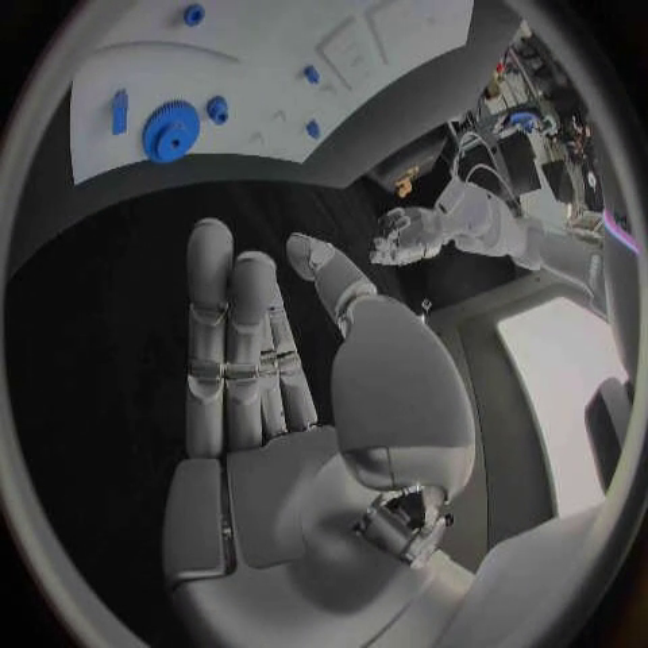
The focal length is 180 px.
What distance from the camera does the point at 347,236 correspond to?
154.6 centimetres

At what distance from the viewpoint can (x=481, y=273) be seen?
1884 mm

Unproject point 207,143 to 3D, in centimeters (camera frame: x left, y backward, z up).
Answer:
(14.0, -16.2, 18.1)

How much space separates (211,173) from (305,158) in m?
0.207

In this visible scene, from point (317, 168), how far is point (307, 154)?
4.24 inches

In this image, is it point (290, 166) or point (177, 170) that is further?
point (290, 166)

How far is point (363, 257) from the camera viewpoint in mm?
1743

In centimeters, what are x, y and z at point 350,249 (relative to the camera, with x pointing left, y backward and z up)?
(-27.9, -153.7, 52.3)

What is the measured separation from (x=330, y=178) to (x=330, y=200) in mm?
998

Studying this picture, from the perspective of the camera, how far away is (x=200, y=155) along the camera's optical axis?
17.5 cm

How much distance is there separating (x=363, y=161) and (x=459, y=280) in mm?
2562

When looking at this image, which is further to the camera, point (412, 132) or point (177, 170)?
point (412, 132)

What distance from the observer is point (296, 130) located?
237 mm

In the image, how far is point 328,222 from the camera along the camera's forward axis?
52.42 inches

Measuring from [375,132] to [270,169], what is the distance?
0.291 meters

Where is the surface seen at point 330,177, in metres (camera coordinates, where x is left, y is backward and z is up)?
(-0.037, -0.518, 0.377)

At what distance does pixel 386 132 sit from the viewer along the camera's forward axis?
0.380m

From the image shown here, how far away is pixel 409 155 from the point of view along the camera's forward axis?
1.066 metres

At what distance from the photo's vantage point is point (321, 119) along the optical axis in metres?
0.239

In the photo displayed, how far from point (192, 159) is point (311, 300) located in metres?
0.858
